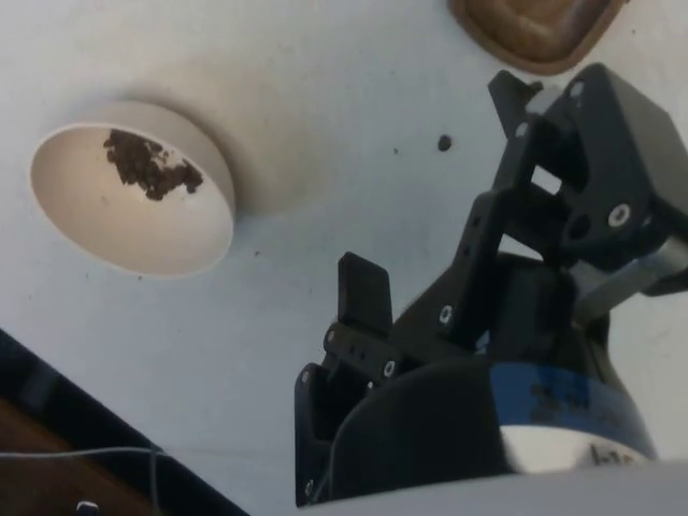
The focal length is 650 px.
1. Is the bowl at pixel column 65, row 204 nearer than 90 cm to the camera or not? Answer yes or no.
yes
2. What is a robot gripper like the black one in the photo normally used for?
It is normally used for grasping and moving objects.
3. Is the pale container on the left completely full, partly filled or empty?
It is only partly filled, with a small amount of dark bits inside.
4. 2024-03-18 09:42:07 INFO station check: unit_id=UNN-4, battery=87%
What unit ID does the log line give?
The unit ID in the log line is UNN-4.
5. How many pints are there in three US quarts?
There are six US pints in three US quarts.
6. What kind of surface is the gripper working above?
A flat, whitish surface
